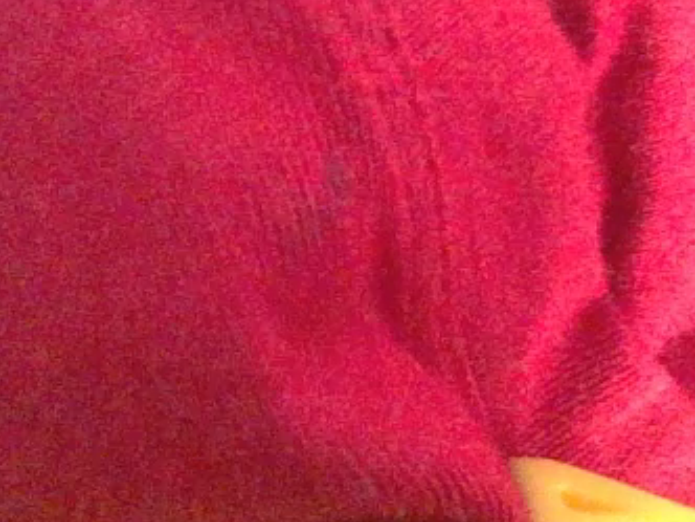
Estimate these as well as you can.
Between the surface at (430, 479) and the surface at (595, 479), which is further from where the shot was taken?
The surface at (595, 479).
how far between the surface at (595, 479) and the surface at (430, 479)
Give it in inches.
~1.2 inches.
the camera and the surface at (304, 493) less than 1 inch apart? Reply YES or NO.
NO.
How much distance separates the camera from the surface at (155, 323) in inches?
~2.5 inches.
how far the surface at (155, 323) from the surface at (312, 479)
Give it in inches.
~0.6 inches.
How long would a straight line from the surface at (279, 451) to the surface at (438, 483) be in inches?
~0.5 inches.
Find the distance between the surface at (279, 451) and the camera. Give it in inches.
~2.4 inches.
